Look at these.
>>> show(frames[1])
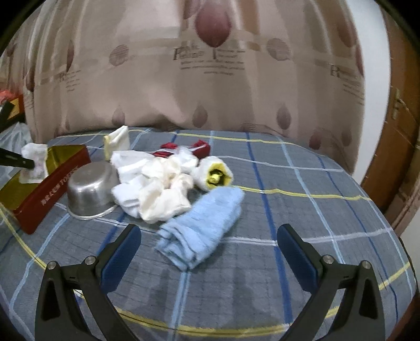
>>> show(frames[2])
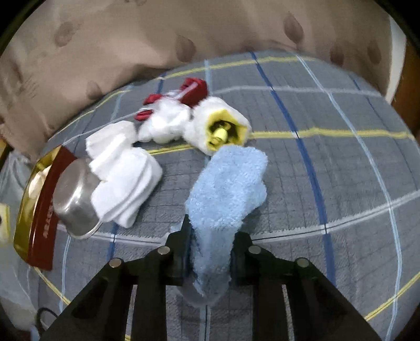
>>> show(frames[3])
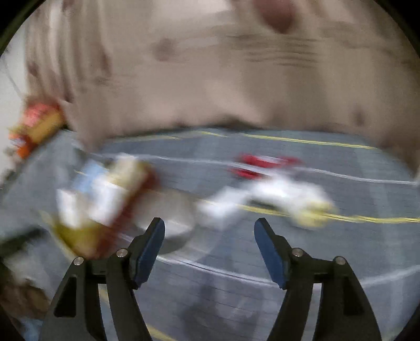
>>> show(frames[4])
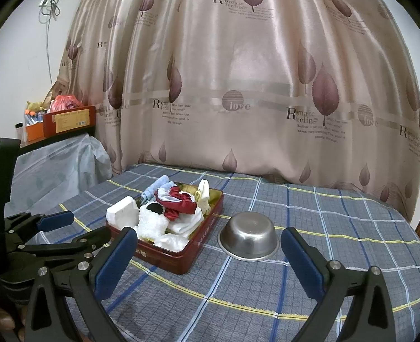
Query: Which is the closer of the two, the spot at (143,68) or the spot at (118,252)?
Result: the spot at (118,252)
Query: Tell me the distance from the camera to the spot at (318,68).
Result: 0.366 m
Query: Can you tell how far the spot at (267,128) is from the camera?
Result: 0.555 m
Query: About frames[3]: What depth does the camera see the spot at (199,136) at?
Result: 0.444 m
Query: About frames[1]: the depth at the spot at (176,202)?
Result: 0.179 m
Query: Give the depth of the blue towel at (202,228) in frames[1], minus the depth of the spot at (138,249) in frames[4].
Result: -0.103 m
